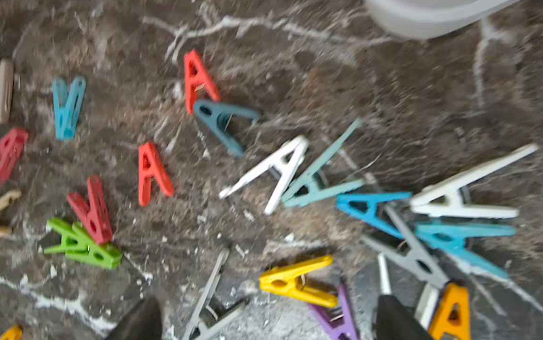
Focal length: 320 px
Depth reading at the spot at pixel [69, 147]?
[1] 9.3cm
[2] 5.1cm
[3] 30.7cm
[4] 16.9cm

3

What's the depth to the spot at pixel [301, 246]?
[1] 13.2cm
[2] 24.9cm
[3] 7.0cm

2

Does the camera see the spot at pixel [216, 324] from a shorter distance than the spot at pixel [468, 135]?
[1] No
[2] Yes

1

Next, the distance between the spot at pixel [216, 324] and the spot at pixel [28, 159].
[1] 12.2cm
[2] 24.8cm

2

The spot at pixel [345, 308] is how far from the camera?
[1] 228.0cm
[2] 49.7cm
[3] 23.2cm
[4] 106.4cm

3

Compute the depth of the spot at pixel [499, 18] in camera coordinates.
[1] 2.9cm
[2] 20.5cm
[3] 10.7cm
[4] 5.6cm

2

